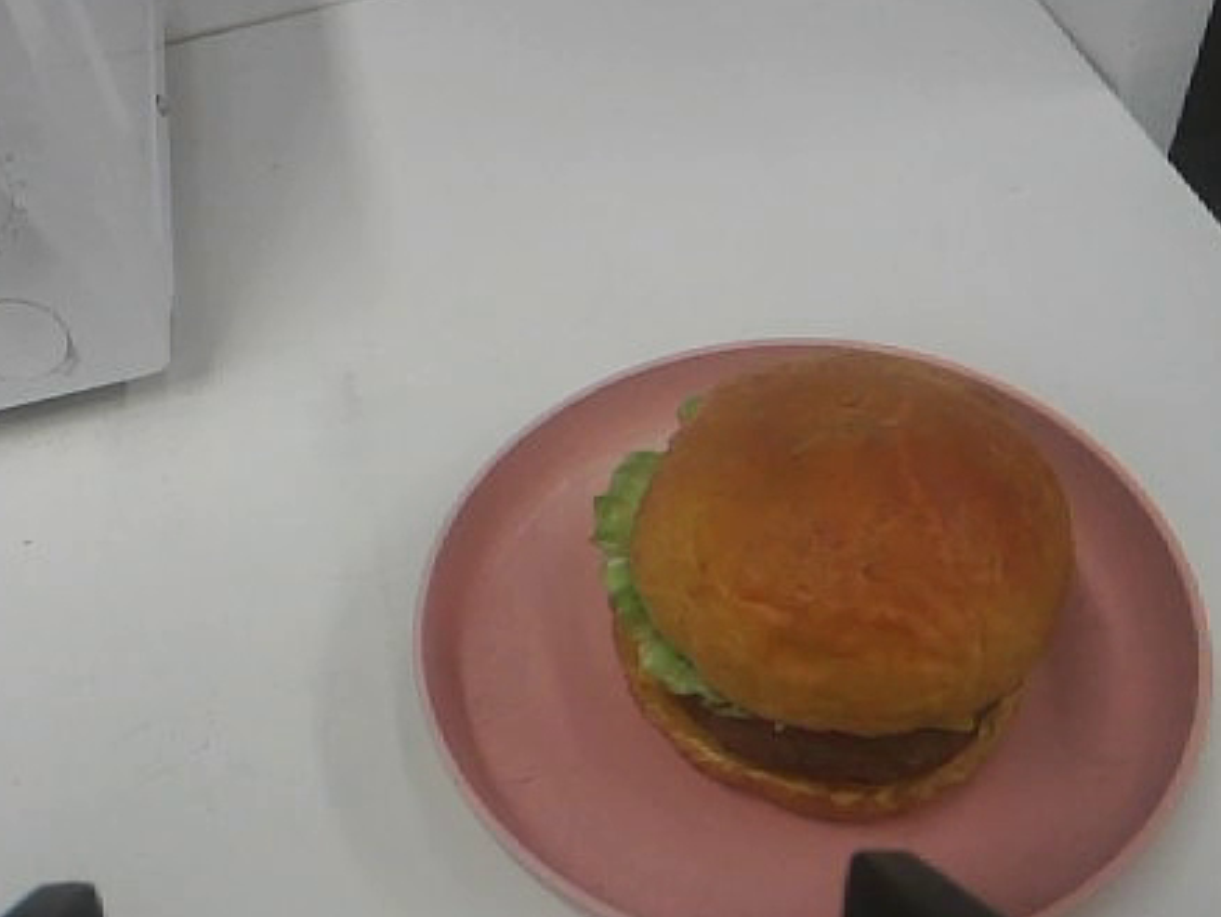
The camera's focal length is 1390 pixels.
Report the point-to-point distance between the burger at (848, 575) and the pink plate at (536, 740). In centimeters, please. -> 12.3
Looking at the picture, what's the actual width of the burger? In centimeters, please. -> 11.7
